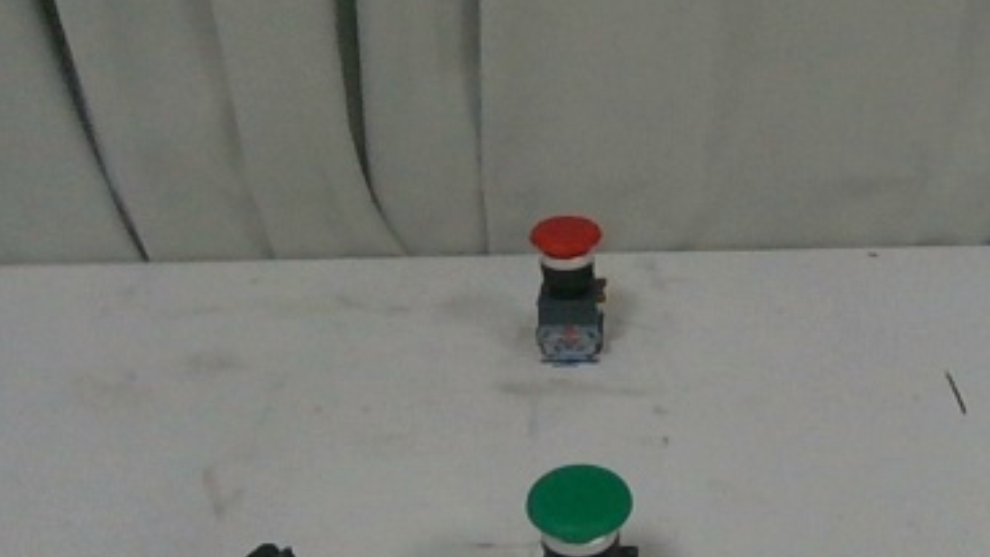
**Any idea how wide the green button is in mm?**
36

